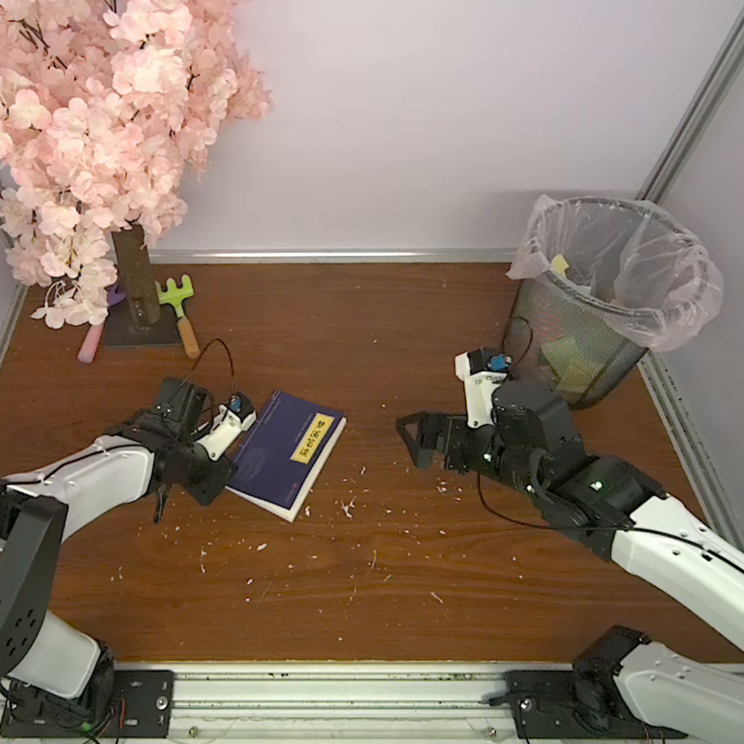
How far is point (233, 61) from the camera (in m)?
0.937
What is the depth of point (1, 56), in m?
0.773
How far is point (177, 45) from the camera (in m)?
0.581
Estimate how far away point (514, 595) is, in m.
0.831
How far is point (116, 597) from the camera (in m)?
0.839
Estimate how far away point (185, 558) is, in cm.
86.8
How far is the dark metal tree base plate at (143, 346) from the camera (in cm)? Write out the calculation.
Opposite edges: (105, 347), (181, 344)
True span ≈ 13.7 cm
Span in pixels = √((181 − 105)² + (347 − 344)²) = 76 px
Focal length ≈ 620 px
Distance = focal length × true span / span in pixels = 620 × 13.7 / 76 = 111.8 cm
